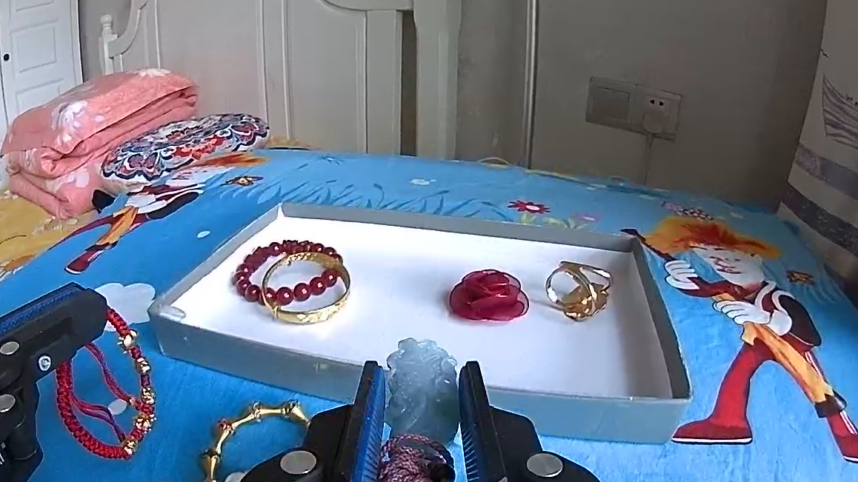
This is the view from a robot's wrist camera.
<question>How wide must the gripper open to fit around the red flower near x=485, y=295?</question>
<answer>~0.031 m</answer>
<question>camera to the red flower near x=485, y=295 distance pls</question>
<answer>~0.268 m</answer>
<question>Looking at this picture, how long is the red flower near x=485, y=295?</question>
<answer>~0.046 m</answer>
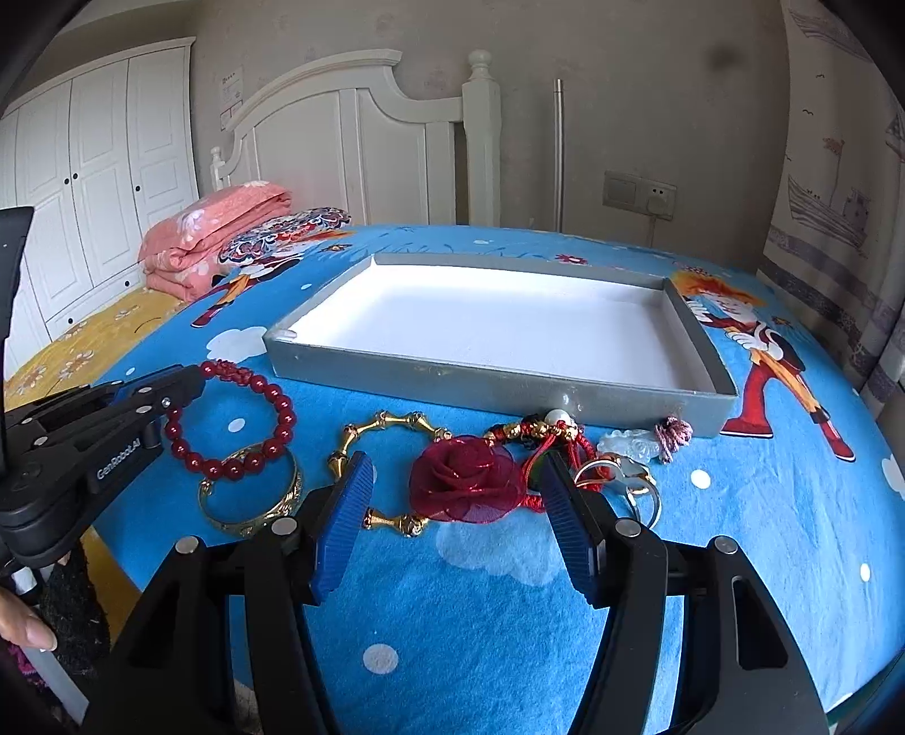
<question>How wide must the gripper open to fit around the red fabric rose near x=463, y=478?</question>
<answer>~0.047 m</answer>
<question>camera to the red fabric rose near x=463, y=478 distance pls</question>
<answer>~0.126 m</answer>
